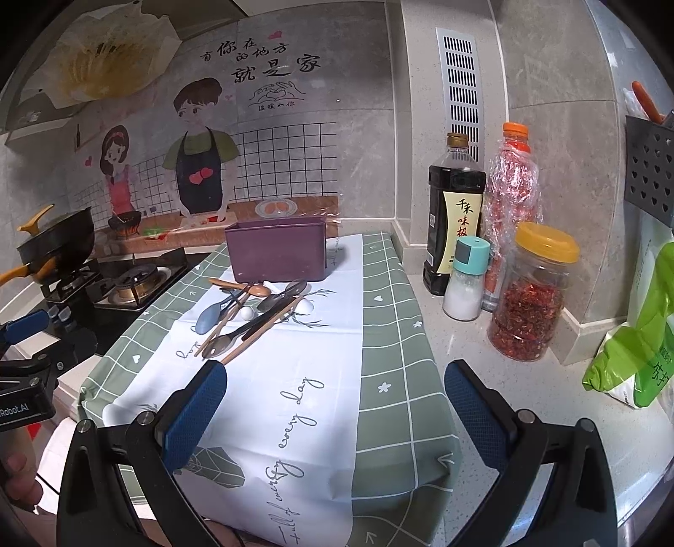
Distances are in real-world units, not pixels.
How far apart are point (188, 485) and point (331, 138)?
69.1 centimetres

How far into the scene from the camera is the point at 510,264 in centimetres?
26.9

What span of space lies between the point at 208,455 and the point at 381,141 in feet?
2.22

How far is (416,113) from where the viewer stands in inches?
14.24

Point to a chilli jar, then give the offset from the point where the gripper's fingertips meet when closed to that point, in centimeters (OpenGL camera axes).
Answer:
(530, 294), offset (22.5, 2.6, -11.0)

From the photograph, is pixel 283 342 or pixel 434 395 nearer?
pixel 434 395

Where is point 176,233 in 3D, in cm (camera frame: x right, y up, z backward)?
(-51.0, 16.8, -70.1)

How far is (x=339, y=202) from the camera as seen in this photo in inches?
25.43

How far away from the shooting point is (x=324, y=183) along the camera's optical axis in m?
0.62

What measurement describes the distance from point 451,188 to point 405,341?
22.8 centimetres

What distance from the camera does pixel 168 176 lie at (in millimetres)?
621

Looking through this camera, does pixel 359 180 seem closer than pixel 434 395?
No

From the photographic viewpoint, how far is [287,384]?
0.27m

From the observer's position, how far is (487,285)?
0.35 m

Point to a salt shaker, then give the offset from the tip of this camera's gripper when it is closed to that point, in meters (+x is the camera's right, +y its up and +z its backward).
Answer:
(465,279), offset (0.179, 0.045, -0.201)

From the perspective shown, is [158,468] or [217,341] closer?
[158,468]

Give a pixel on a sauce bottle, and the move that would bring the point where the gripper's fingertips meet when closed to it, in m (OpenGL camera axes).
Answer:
[453,214], offset (0.175, 0.143, -0.221)

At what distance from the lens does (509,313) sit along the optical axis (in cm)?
26.8

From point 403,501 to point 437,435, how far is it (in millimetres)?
62

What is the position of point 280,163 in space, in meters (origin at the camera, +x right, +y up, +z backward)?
(-0.143, 0.316, -0.602)
